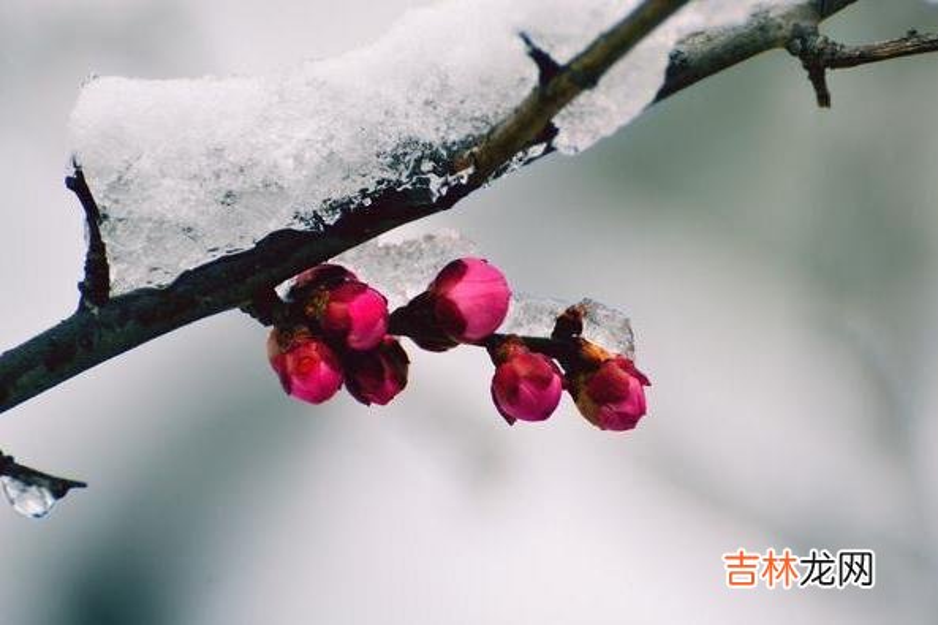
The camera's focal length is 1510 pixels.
Give an estimate of the overall length of the flower bud cluster at 445,321. Answer in centimetres.
=> 4.0 cm
Not the length, the width: how wide is the flower bud cluster at 445,321 (centimetres)?
=> 1.7 cm
How far does the thin twig at 95,246 extend at its longest (centimetres)?
=> 1.4 cm
the depth at the thin twig at 95,246 (centimetres)?
=> 14.6 cm
